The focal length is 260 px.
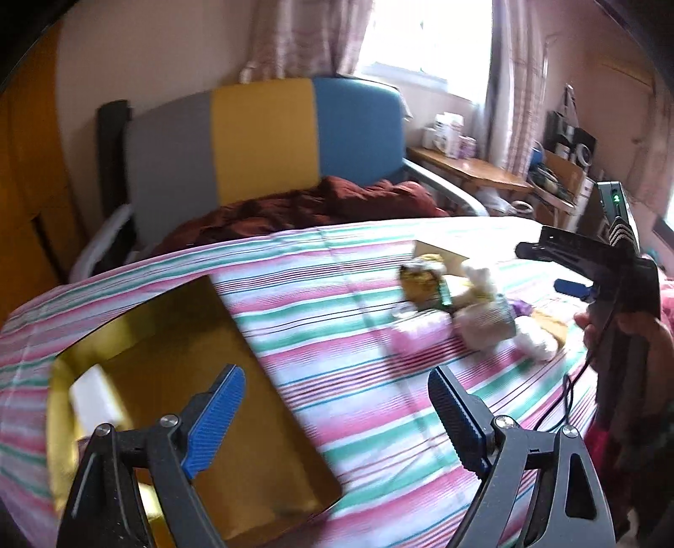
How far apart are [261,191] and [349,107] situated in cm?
47.0

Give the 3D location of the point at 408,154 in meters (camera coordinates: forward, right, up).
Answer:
(1.197, 0.392, 0.751)

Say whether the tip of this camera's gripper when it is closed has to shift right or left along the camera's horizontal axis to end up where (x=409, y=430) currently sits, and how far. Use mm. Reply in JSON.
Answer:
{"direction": "right", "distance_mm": 69}

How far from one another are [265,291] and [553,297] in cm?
51.9

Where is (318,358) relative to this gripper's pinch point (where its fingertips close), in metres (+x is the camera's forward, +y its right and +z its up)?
(0.140, -0.017, -0.033)

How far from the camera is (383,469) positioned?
7.19 inches

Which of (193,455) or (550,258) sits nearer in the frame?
(193,455)

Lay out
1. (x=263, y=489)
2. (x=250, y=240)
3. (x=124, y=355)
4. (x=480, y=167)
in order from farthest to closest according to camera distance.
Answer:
(x=480, y=167) → (x=250, y=240) → (x=124, y=355) → (x=263, y=489)

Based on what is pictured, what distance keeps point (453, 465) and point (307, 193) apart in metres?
0.829

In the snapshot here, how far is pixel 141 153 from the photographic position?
647mm

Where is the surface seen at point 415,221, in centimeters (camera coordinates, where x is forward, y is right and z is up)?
(53.5, 17.6, 16.2)

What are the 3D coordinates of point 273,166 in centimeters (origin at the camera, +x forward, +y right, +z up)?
(83.0, -22.3, 46.3)

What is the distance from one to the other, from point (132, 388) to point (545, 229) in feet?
1.478

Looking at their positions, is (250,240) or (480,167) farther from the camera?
(480,167)

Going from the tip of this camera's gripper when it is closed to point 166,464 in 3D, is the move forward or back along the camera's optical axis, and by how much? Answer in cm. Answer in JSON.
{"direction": "back", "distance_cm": 8.3}

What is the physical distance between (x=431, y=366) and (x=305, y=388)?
139 mm

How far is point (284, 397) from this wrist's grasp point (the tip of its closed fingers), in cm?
13.3

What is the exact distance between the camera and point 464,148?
3.717 ft

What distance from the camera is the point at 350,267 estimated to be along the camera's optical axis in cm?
39.4

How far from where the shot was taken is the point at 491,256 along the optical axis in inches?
17.87

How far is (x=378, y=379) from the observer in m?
0.254

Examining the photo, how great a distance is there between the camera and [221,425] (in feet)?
0.274

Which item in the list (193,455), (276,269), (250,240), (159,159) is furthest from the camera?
(159,159)

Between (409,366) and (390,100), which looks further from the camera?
(390,100)

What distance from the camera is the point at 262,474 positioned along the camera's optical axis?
7.02 inches

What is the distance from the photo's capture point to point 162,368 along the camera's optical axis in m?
0.247

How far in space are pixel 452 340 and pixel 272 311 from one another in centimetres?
22.9
